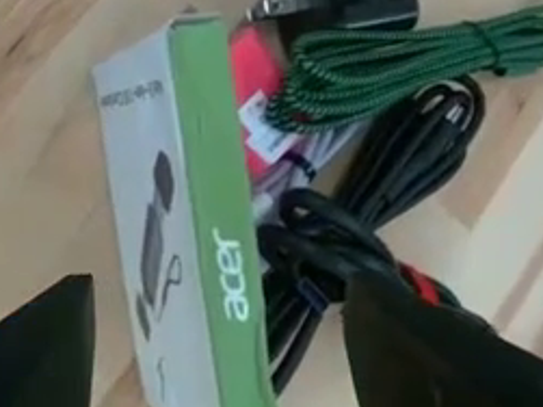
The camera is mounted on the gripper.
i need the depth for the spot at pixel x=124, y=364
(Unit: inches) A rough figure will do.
about 9 in

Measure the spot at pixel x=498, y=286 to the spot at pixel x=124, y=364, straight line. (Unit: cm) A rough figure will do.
about 17 cm

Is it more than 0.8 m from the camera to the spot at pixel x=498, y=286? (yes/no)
no

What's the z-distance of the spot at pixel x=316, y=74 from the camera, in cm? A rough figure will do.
about 21 cm

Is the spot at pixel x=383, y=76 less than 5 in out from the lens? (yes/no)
no

